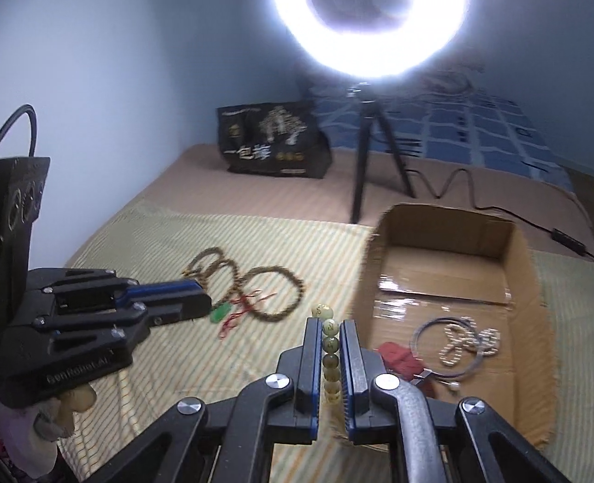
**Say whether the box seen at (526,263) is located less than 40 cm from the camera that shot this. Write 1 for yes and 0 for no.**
1

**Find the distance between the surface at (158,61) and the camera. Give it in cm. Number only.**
57.5

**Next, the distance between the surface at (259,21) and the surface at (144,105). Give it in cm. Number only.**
58.8

